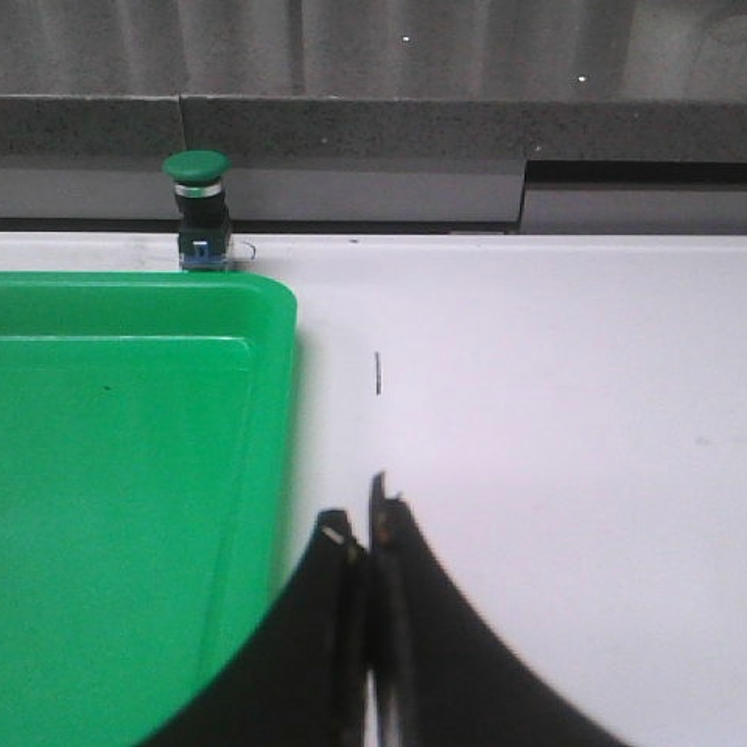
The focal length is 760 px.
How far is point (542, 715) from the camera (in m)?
0.064
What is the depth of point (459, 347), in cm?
42.2
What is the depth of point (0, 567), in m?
0.292
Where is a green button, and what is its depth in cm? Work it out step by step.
Pixel: (192, 167)
Edges: (164, 166), (227, 166)
Size in the image = 227 - 164 = 63 px
Real size ≈ 3.6 cm
Depth = focal length * real size / size in the image = 760 * 3.6 / 63 = 43.4 cm
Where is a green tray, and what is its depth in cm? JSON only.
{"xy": [73, 431], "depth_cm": 35.7}
